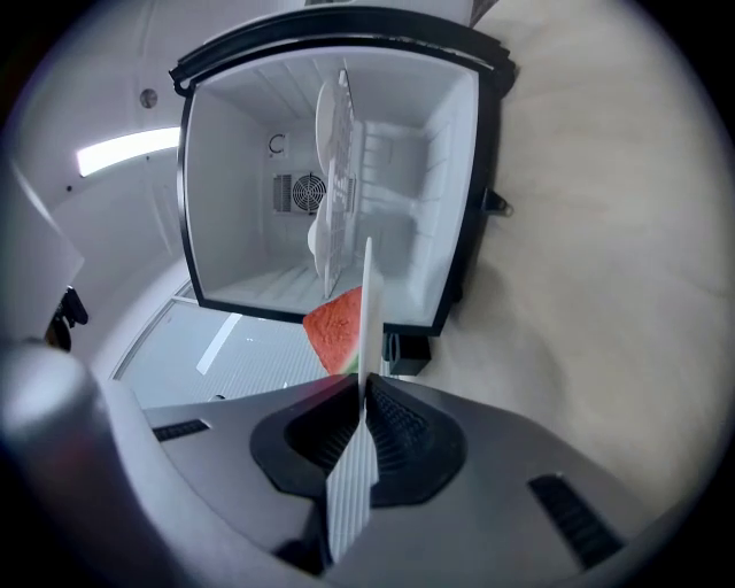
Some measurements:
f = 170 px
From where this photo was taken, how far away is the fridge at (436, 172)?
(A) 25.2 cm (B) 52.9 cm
A
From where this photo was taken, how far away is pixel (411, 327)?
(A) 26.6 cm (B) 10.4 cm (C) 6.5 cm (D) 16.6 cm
A
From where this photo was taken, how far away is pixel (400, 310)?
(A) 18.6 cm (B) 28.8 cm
B
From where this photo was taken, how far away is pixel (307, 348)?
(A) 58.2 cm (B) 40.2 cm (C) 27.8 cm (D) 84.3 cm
D
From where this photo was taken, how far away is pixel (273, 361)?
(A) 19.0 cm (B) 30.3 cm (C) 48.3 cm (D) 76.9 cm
D
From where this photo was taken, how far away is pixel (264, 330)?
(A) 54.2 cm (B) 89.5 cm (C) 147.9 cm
B
